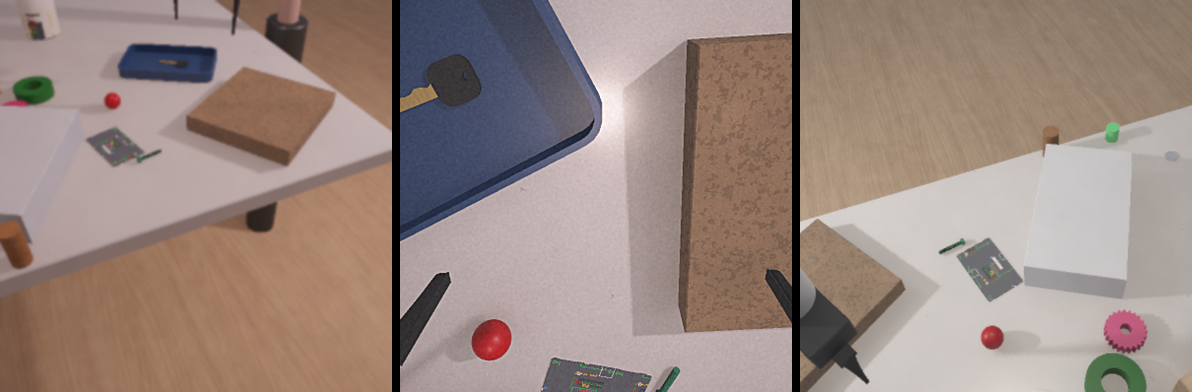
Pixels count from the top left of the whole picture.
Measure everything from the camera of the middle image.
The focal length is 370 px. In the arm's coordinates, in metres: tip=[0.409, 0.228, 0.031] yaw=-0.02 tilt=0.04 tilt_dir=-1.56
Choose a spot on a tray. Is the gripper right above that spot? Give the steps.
Tray: at (433, 140)
Going straight down, the gripper lands at: (607, 154)
Error right in the image ≈ -0.099 m
Error up in the image ≈ 0.010 m
Image right, in the arm's axes = (cos(yaw), sin(yaw)) = (cos(-0.02), sin(-0.02)) = (1.000, -0.020)
Image up, in the arm's axes = (-sin(yaw), cos(yaw)) = (0.020, 1.000)
Move = error right × image right + error up × image up = -0.099 × (1.000, -0.020) + 0.010 × (0.020, 1.000) = (-0.099, 0.012) m
Target = tip + move = (0.409, 0.228) + (-0.099, 0.012) = (0.310, 0.240) m
Distance to move = √((-0.099)² + 0.012²) = 0.100 m
Lined up (within 0.02 m)? 0.100 ≥ 0.02, so no
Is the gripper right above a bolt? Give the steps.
Bolt: at (666, 385)
Going straight down, the gripper lands at: (607, 154)
Error right in the image ≈ 0.047 m
Error up in the image ≈ -0.203 m
Image right, in the arm's axes = (cos(yaw), sin(yaw)) = (cos(-0.02), sin(-0.02)) = (1.000, -0.020)
Image up, in the arm's axes = (-sin(yaw), cos(yaw)) = (0.020, 1.000)
Move = error right × image right + error up × image up = 0.047 × (1.000, -0.020) + (-0.203) × (0.020, 1.000) = (0.043, -0.204) m
Target = tip + move = (0.409, 0.228) + (0.043, -0.204) = (0.452, 0.024) m
Distance to move = √(0.043² + (-0.204)²) = 0.208 m
Lined up (within 0.02 m)? 0.208 ≥ 0.02, so no
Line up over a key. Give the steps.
Key: at (440, 85)
Going straight down, the gripper lands at: (607, 154)
Error right in the image ≈ -0.088 m
Error up in the image ≈ 0.041 m
Image right, in the arm's axes = (cos(yaw), sin(yaw)) = (cos(-0.02), sin(-0.02)) = (1.000, -0.020)
Image up, in the arm's axes = (-sin(yaw), cos(yaw)) = (0.020, 1.000)
Move = error right × image right + error up × image up = -0.088 × (1.000, -0.020) + 0.041 × (0.020, 1.000) = (-0.087, 0.043) m
Target = tip + move = (0.409, 0.228) + (-0.087, 0.043) = (0.322, 0.271) m
Distance to move = √((-0.087)² + 0.043²) = 0.097 m
Already lined up (within 0.02 m)? 0.097 ≥ 0.02, so no
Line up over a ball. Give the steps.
Ball: at (490, 340)
Going straight down, the gripper lands at: (607, 154)
Error right in the image ≈ -0.082 m
Error up in the image ≈ -0.129 m
Image right, in the arm's axes = (cos(yaw), sin(yaw)) = (cos(-0.02), sin(-0.02)) = (1.000, -0.020)
Image up, in the arm's axes = (-sin(yaw), cos(yaw)) = (0.020, 1.000)
Move = error right × image right + error up × image up = -0.082 × (1.000, -0.020) + (-0.129) × (0.020, 1.000) = (-0.085, -0.127) m
Target = tip + move = (0.409, 0.228) + (-0.085, -0.127) = (0.324, 0.101) m
Distance to move = √((-0.085)² + (-0.127)²) = 0.153 m
Already lined up (within 0.02 m)? 0.153 ≥ 0.02, so no
